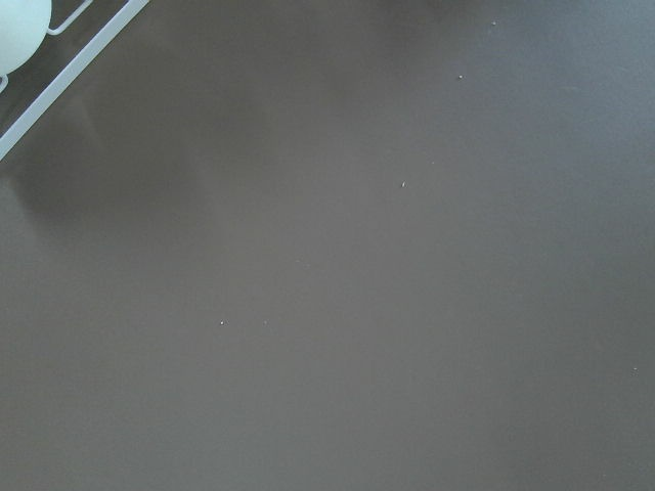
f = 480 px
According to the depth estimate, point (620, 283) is thirty-five centimetres from the camera.
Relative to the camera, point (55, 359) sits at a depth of thirty-three centimetres.
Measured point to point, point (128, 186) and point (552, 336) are thirty-two centimetres apart.
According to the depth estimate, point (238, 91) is thirty-five centimetres from the camera.
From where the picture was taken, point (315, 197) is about thirty-four centimetres away.
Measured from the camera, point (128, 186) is thirty-four centimetres away.
